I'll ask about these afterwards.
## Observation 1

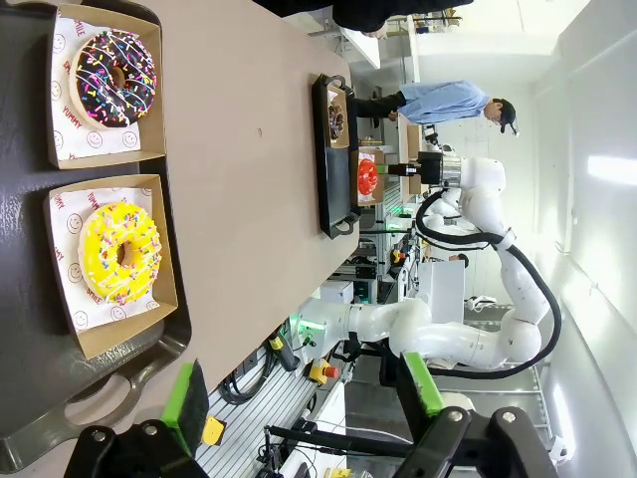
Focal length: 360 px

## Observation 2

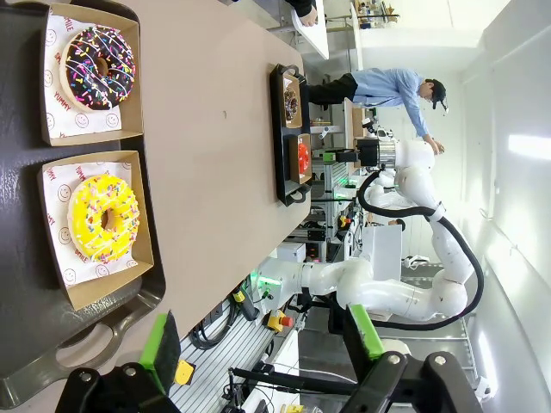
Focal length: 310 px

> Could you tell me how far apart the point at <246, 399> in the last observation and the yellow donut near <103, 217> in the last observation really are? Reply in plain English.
A string stretched from the point at <246, 399> in the last observation to the yellow donut near <103, 217> in the last observation would measure 896 mm.
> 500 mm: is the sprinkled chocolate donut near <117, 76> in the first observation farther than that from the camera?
No
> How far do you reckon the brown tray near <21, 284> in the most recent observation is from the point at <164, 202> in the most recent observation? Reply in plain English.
Straight-line distance, the brown tray near <21, 284> in the most recent observation to the point at <164, 202> in the most recent observation: 240 mm.
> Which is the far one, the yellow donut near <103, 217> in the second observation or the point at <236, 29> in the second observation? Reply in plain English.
Comparing the point at <236, 29> in the second observation and the yellow donut near <103, 217> in the second observation, the more distant object is the point at <236, 29> in the second observation.
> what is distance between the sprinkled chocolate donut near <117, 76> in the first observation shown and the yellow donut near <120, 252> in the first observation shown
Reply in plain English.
The vector from the sprinkled chocolate donut near <117, 76> in the first observation shown to the yellow donut near <120, 252> in the first observation shown has a length of 163 mm.
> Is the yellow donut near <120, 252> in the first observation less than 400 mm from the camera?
Yes
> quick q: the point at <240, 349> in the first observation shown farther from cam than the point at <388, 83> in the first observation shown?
No
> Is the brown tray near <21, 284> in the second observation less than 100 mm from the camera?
No
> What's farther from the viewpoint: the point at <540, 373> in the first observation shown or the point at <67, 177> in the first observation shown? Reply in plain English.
Between the point at <540, 373> in the first observation shown and the point at <67, 177> in the first observation shown, the one lying at greater depth is the point at <540, 373> in the first observation shown.
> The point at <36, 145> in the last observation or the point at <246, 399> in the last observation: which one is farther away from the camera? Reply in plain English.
Measured from the camera, the farther of the point at <36, 145> in the last observation and the point at <246, 399> in the last observation is the point at <246, 399> in the last observation.
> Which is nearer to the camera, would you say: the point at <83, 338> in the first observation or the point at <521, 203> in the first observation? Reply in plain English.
Of the point at <83, 338> in the first observation and the point at <521, 203> in the first observation, the lower depth value goes to the point at <83, 338> in the first observation.
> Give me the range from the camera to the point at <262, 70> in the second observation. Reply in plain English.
Along the camera's viewing axis, the point at <262, 70> in the second observation is 716 mm out.
